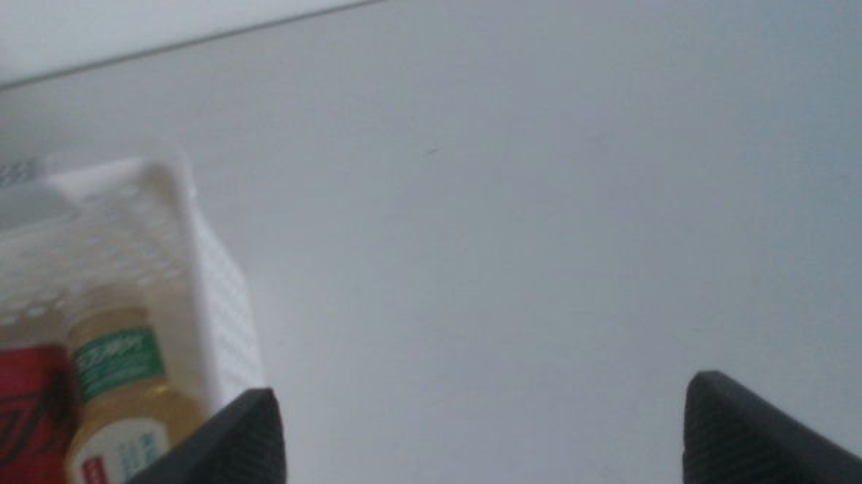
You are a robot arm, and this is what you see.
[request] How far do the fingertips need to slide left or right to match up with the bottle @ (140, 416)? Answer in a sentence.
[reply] The left/right gap between the gripper fingers and the bottle @ (140, 416) measures 6.2 in to the left.
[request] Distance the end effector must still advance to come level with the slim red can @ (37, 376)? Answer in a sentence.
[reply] The slim red can @ (37, 376) lies ahead of the gripper tips, along the gripper axis, by 7.8 in.
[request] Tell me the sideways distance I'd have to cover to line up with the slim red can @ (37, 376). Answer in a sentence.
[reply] The left/right gap between the gripper fingers and the slim red can @ (37, 376) measures 8.8 in to the left.
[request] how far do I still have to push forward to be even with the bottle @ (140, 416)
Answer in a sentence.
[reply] The gripper's remaining advance to be level with the bottle @ (140, 416) is 6.5 in.
